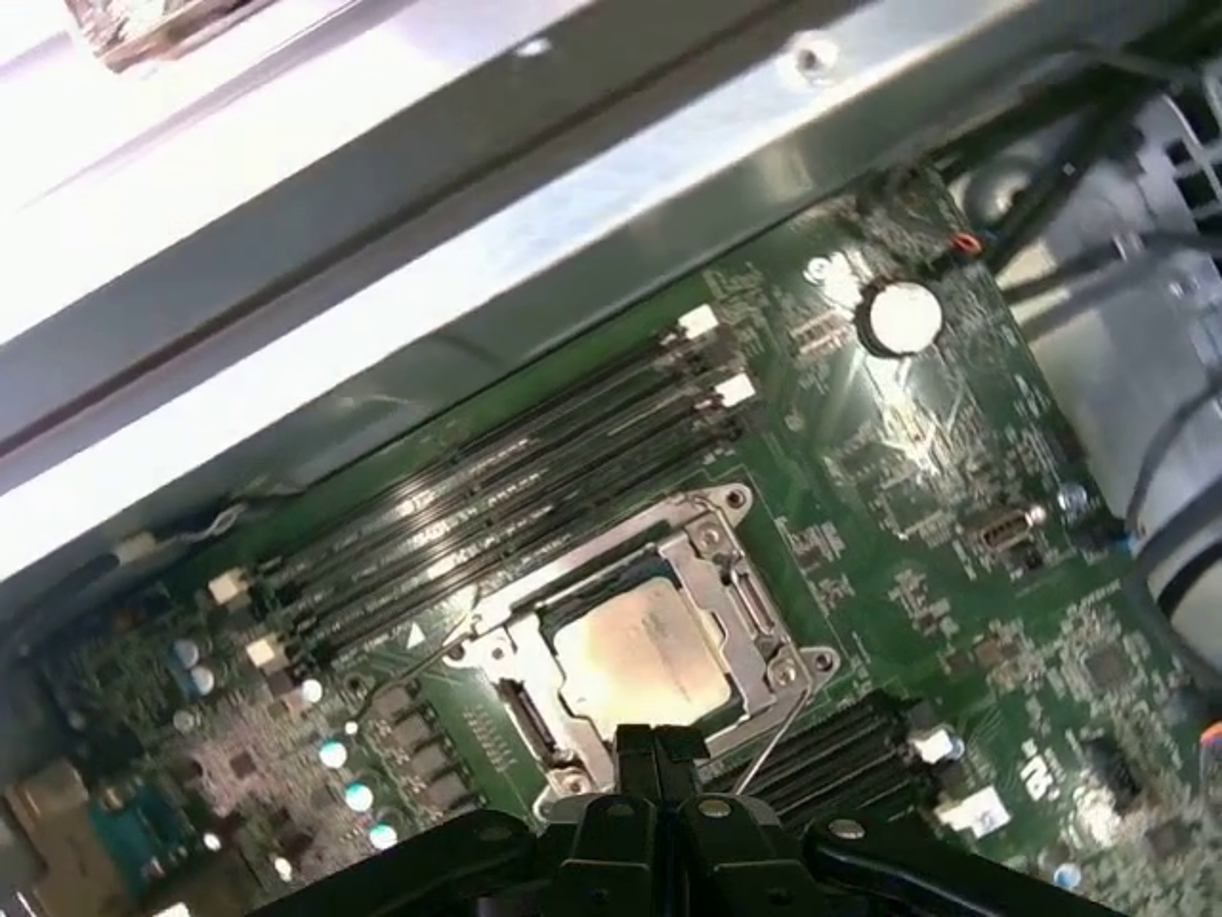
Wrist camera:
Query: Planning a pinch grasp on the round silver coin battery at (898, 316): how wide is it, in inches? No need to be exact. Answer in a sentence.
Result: The round silver coin battery at (898, 316) is approximately 1 inch in width.
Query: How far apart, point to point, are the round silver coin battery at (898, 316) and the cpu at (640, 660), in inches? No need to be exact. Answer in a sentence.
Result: The round silver coin battery at (898, 316) and the cpu at (640, 660) are 5 inches apart.
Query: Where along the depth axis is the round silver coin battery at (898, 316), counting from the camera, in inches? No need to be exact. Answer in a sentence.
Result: From the viewpoint of this photo, the round silver coin battery at (898, 316) is 8 inches away.
